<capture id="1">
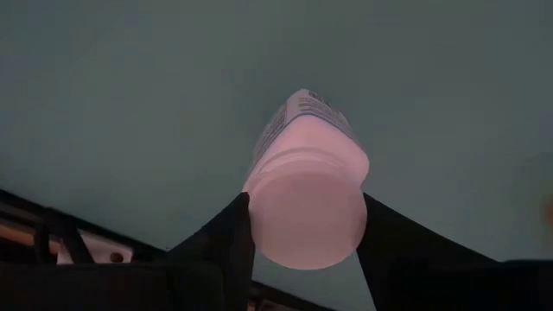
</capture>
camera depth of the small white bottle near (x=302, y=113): 11.8 centimetres
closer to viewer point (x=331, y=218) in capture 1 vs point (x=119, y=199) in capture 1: Point (x=331, y=218) in capture 1
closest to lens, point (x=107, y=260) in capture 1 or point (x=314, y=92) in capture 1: Point (x=314, y=92) in capture 1
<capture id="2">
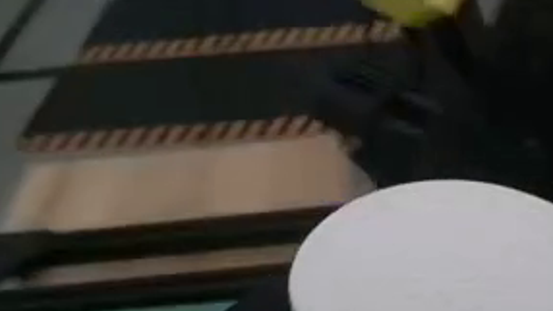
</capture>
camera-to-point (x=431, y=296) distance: 8.6 centimetres
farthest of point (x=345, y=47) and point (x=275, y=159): Point (x=345, y=47)
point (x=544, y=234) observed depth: 9.3 centimetres
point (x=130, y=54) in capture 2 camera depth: 248.9 centimetres
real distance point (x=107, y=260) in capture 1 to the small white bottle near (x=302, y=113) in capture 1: 19.7 centimetres
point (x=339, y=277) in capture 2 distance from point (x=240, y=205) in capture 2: 43.9 centimetres
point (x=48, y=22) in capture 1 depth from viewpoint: 17.0 centimetres
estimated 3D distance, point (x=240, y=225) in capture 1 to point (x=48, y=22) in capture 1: 19.0 centimetres
